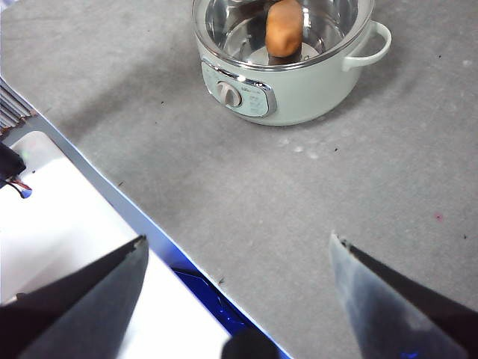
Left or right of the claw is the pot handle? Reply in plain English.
That's right.

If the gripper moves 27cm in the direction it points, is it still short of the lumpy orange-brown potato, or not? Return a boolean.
true

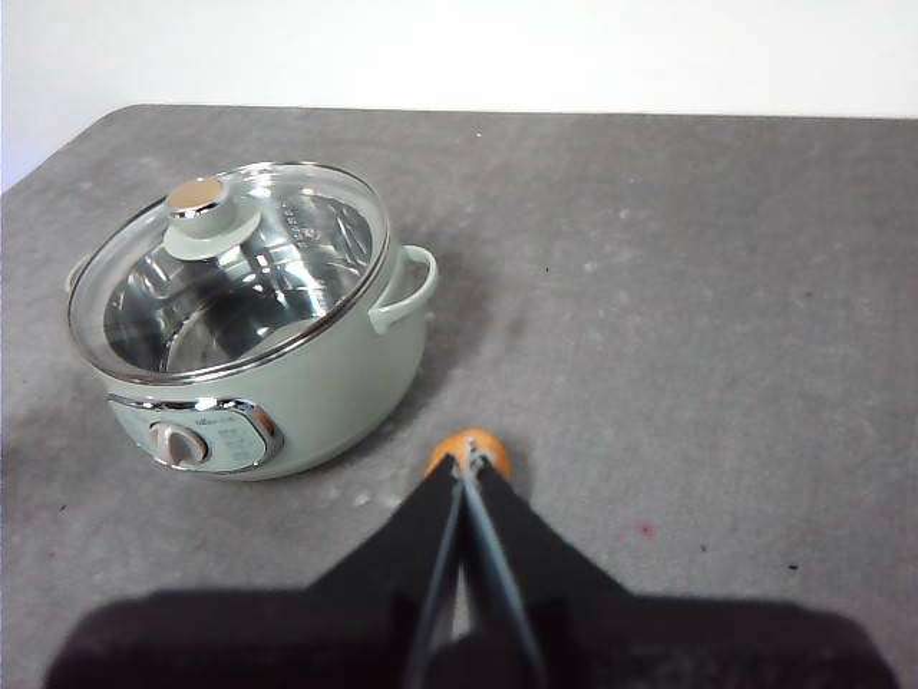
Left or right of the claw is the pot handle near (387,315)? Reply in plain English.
That's left.

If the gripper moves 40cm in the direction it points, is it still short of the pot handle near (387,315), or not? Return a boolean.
false

